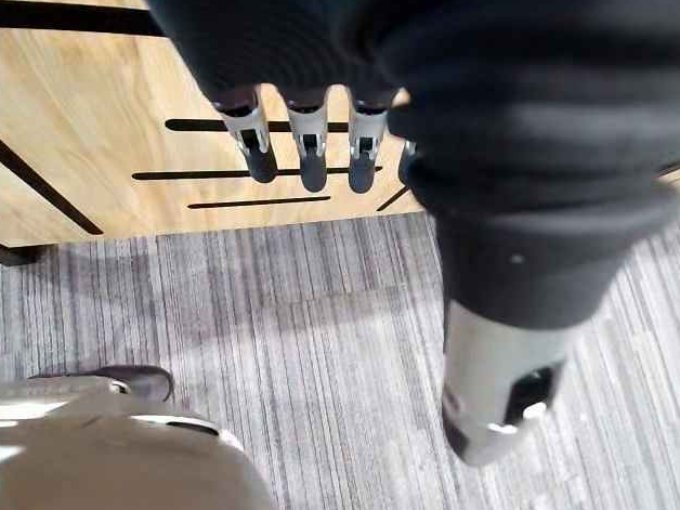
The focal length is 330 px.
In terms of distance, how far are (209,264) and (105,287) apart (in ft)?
0.560

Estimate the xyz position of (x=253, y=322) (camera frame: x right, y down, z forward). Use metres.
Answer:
(-0.161, 0.126, 0.611)

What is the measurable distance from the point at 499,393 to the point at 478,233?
0.136 ft

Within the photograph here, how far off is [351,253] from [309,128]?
0.552 m

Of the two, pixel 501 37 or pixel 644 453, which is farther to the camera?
pixel 644 453

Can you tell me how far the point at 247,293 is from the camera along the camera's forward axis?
2.040 ft

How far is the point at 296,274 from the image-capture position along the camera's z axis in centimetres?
65.2

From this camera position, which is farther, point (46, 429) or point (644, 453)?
point (644, 453)

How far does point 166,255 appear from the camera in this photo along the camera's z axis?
60.7cm

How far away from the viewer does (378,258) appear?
0.704 m

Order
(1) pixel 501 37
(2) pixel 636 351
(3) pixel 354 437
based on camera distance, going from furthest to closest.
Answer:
(2) pixel 636 351 → (3) pixel 354 437 → (1) pixel 501 37

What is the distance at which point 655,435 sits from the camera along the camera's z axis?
0.772m

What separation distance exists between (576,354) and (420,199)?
0.909 metres

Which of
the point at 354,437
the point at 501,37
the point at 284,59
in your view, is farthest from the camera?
the point at 354,437

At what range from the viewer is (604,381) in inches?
30.03

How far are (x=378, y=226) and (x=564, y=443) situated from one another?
62.7cm

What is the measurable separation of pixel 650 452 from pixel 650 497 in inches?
4.02

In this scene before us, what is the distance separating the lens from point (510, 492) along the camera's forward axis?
636 mm

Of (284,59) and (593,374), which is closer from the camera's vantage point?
(284,59)

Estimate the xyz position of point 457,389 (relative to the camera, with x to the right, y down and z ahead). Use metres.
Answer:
(0.031, 0.035, 0.084)

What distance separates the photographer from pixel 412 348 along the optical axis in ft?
2.196

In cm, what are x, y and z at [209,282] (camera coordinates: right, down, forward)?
(-24.2, 5.1, 61.1)

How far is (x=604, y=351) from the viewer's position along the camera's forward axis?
0.787 m
